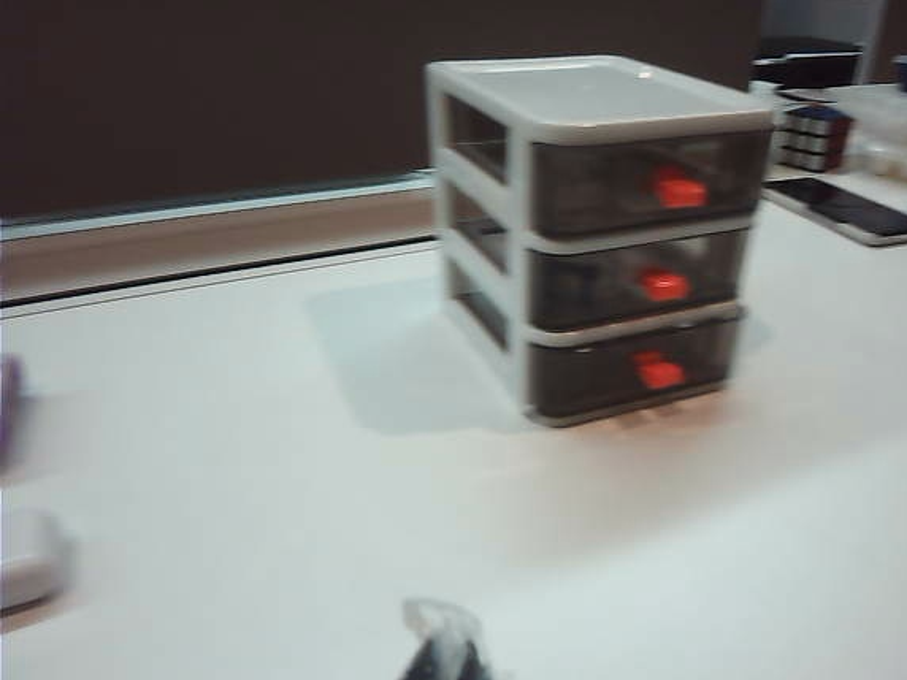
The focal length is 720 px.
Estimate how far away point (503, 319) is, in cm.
41.6
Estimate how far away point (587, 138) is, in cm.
31.3
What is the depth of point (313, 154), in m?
0.67
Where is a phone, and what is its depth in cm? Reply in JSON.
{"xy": [845, 208], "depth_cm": 69.4}
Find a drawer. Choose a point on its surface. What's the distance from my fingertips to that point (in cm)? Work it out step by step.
Where the fingertips would meet: at (450, 667), depth ≈ 9.5 cm
Drawer: at (603, 191), depth ≈ 32.8 cm
Forward = object depth - fingertip depth = 32.8 - 9.5 = 23.3 cm
Right of the fingertips ≈ 4.7 cm
Down from the fingertips ≈ -12.4 cm
Straight-line distance = √(forward² + right² + down²) = √(23.3² + 4.7² + (-12.4)²) = 26.8 cm
